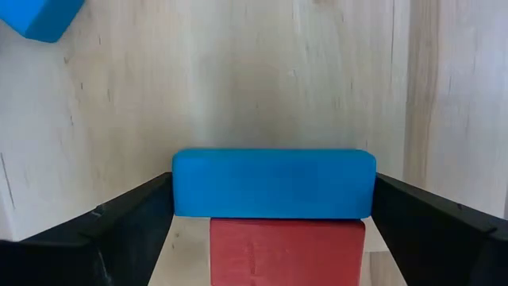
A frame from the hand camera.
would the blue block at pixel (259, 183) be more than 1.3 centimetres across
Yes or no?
yes
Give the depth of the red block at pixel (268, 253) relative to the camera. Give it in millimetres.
96 millimetres
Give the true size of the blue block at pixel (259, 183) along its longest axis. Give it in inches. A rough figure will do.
3 inches
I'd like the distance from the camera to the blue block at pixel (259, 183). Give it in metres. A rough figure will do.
0.09 metres
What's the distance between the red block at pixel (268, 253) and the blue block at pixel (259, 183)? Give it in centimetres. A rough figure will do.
3 centimetres
